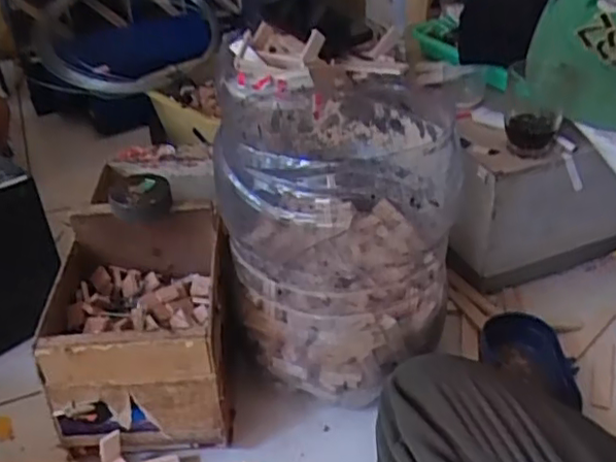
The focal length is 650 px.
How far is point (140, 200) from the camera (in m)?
0.659
